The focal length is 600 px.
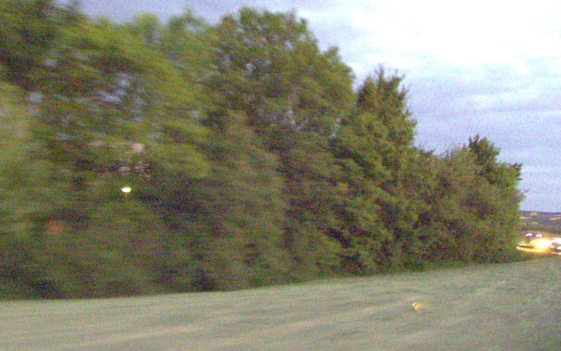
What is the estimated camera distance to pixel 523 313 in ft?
39.9

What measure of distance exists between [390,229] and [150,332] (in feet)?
83.4

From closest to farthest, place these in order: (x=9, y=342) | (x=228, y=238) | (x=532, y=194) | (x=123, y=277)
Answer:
(x=9, y=342), (x=123, y=277), (x=228, y=238), (x=532, y=194)

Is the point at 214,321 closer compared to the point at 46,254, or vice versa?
the point at 214,321

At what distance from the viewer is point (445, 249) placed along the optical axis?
38082 millimetres

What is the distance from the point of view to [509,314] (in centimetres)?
1226

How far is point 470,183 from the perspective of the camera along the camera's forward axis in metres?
38.9

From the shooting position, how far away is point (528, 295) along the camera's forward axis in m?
16.7

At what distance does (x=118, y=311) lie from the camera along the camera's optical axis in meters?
11.8

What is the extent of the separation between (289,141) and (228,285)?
11.9 meters

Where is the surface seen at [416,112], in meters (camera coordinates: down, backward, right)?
(-3.70, -39.65, 8.30)

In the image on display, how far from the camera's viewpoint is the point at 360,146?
104ft

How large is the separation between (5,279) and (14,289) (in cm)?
53

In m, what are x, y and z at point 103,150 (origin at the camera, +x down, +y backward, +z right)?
(-0.94, -22.37, -6.72)

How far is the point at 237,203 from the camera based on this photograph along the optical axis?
21.4 m

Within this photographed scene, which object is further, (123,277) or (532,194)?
(532,194)

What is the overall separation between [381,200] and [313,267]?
417 inches

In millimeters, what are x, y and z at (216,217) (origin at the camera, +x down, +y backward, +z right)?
(1427, -21072, -2256)

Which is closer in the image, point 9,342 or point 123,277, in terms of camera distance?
point 9,342

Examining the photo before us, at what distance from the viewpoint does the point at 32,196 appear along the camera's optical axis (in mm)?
18121

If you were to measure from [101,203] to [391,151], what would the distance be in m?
16.4

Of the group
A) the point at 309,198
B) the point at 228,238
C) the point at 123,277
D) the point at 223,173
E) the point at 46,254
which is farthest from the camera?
the point at 309,198

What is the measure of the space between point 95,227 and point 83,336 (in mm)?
11588
